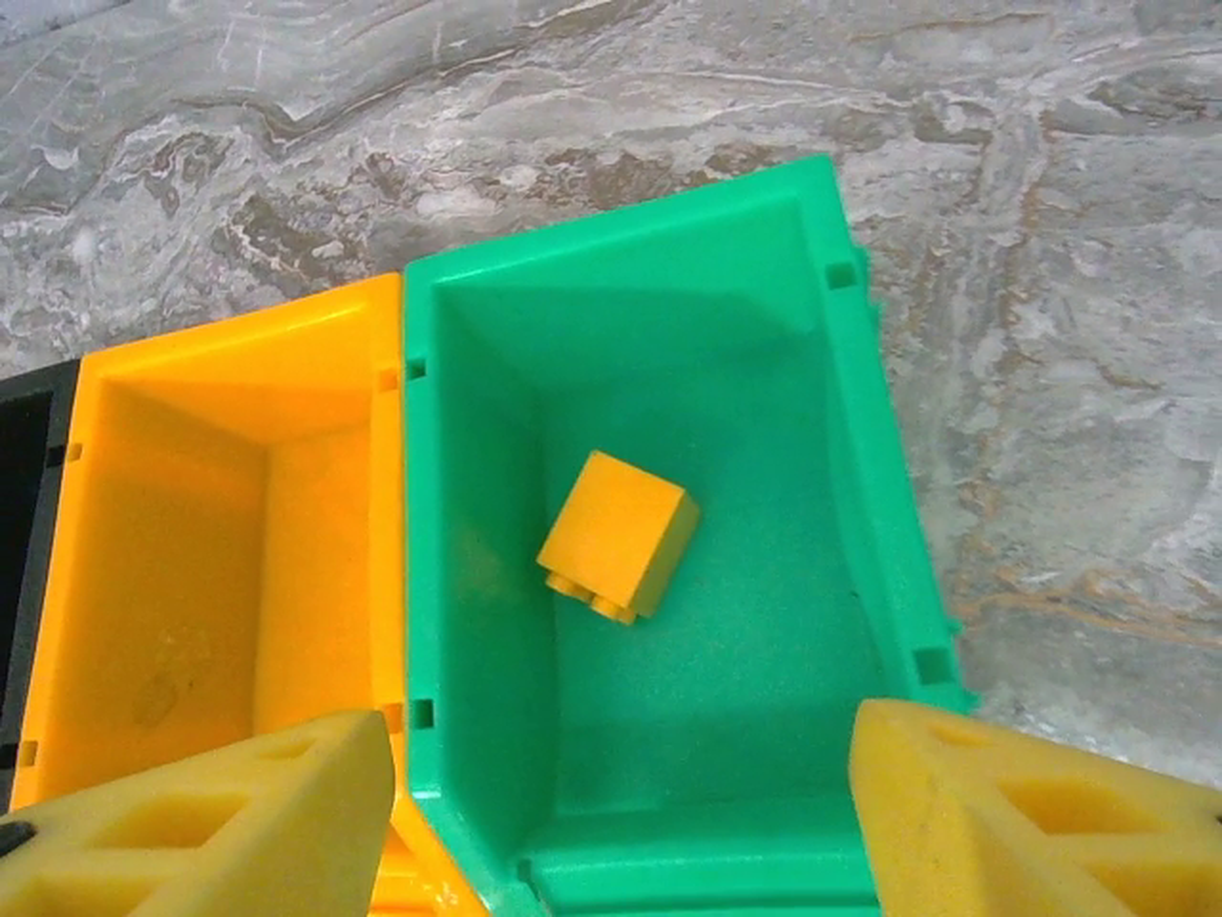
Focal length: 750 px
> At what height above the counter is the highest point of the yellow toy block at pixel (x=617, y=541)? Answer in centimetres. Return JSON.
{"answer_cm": 3.7}
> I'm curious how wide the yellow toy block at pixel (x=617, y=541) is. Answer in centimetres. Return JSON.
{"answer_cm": 3.9}
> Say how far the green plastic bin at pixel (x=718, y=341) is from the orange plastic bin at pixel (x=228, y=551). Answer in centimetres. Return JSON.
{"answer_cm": 18.6}
